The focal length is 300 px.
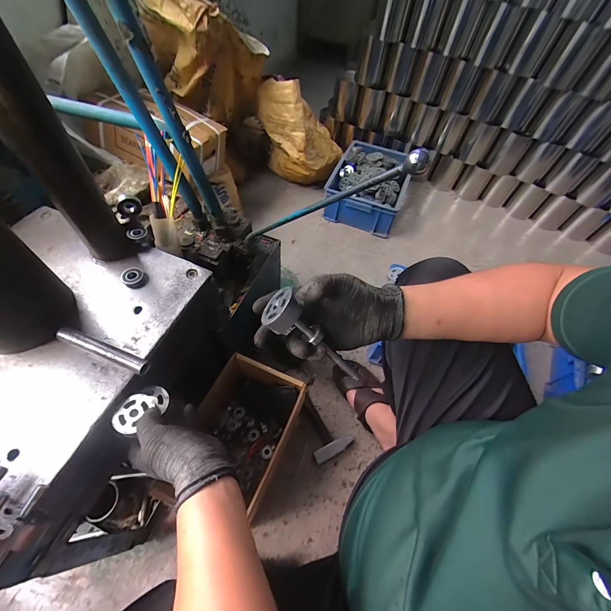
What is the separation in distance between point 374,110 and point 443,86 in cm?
34.7

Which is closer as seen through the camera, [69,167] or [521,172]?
[69,167]

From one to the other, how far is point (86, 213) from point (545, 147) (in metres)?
1.593

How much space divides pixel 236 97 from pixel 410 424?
3.841ft

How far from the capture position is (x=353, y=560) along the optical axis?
0.344 metres

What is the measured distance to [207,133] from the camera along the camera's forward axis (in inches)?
37.85

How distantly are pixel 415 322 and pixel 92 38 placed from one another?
1.908ft

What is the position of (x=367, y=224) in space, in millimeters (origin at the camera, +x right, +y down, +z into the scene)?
(257, -339, 1254)

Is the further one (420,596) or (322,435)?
(322,435)

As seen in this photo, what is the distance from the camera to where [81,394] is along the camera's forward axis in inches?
16.10

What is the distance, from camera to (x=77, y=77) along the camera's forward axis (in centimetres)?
82.2

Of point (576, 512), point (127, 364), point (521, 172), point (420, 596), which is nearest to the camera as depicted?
point (576, 512)

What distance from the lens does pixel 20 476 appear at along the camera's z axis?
35.2 centimetres

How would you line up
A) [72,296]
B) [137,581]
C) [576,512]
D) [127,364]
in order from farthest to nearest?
[137,581], [72,296], [127,364], [576,512]

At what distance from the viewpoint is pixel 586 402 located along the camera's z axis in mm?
241

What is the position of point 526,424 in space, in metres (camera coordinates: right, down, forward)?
(0.208, 0.112, 0.283)

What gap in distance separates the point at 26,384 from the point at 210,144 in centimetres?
84.4

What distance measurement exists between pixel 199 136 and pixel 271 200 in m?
0.489

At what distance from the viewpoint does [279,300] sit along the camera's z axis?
350 millimetres

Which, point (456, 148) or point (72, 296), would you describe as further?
point (456, 148)

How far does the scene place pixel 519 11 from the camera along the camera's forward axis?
40.57 inches

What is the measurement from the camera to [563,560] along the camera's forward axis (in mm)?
181

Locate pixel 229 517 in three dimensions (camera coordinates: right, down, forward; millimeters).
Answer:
(-77, 215, 306)
